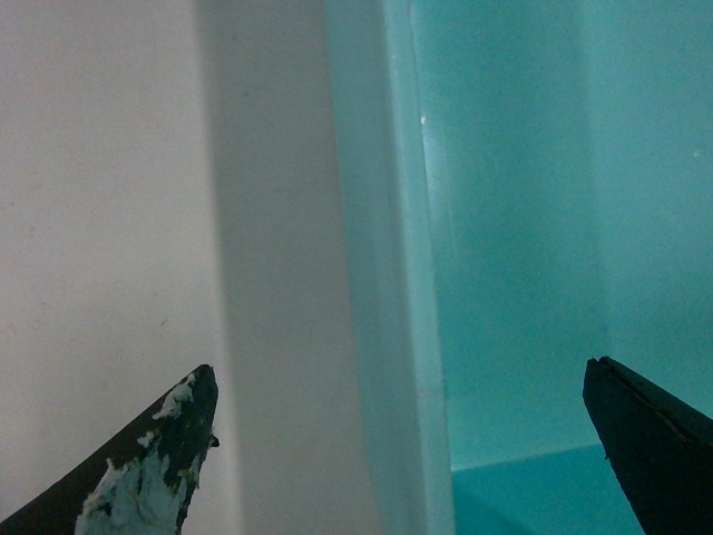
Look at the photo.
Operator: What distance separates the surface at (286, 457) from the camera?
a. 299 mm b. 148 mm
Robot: b. 148 mm
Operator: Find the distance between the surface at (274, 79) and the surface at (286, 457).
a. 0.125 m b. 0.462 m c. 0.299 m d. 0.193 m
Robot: a. 0.125 m
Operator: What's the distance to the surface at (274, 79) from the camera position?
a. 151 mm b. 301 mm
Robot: a. 151 mm
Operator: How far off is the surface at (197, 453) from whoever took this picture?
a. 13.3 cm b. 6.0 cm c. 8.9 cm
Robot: c. 8.9 cm
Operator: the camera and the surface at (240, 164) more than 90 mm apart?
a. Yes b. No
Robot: a. Yes
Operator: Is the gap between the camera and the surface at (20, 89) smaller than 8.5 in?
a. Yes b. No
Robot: a. Yes
